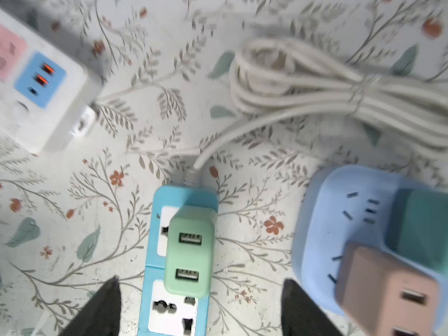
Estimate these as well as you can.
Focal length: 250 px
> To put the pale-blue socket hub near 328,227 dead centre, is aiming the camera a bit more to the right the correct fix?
yes
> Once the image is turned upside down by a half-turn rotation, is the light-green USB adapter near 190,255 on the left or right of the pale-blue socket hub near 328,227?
right
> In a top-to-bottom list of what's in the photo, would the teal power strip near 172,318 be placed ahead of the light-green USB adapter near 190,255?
no
